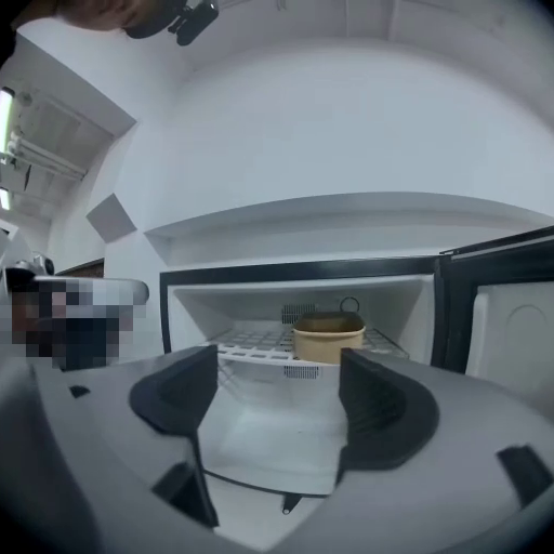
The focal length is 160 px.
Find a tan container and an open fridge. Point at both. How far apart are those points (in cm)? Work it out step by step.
Tan container: pixel (329, 337), depth ≈ 19.6 cm
Open fridge: pixel (302, 272), depth ≈ 21.4 cm
Difference in the image plane ≈ 8.9 cm
Depth difference = 21.4 − 19.6 = 1.8 cm
Total distance = √(difference in the image plane² + depth difference²) = √(8.9² + 1.8²) = 9.1 cm
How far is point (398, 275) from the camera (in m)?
0.183
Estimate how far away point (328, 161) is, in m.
0.486
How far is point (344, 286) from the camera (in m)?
0.204
